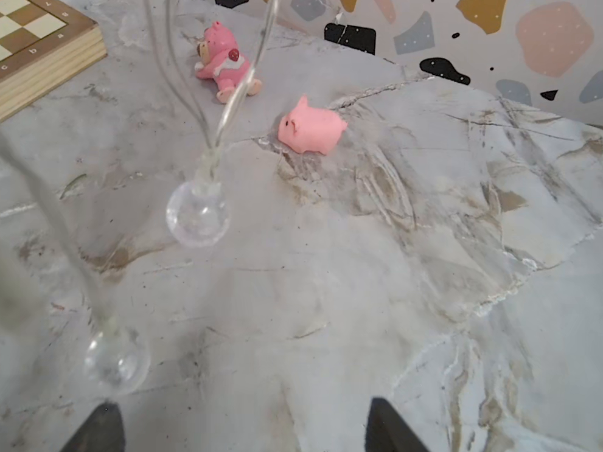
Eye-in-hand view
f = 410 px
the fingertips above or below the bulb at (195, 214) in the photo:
below
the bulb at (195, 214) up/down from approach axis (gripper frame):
down: 0.048 m
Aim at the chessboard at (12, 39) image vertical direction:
up
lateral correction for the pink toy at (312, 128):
right
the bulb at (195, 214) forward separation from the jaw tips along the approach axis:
0.172 m
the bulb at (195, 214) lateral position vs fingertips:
left: 0.034 m
